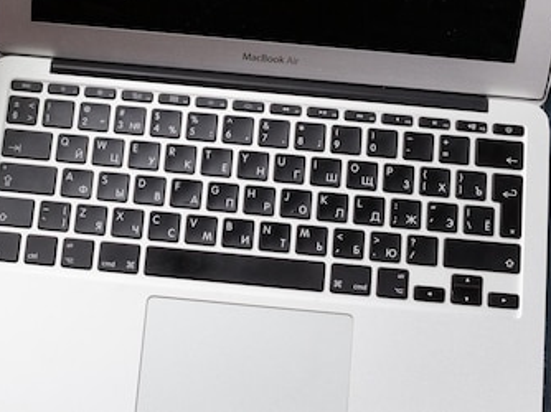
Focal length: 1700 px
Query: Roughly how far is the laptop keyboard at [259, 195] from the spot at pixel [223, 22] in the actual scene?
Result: 9.4cm
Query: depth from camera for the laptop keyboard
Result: 90.1cm
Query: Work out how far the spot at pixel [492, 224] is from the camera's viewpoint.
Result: 90.0cm
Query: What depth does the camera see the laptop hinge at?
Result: 91.7cm
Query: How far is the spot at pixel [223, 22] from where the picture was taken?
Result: 90.9cm
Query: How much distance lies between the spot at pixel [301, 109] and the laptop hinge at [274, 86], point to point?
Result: 1.9cm
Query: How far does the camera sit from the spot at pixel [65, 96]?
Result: 91.3cm
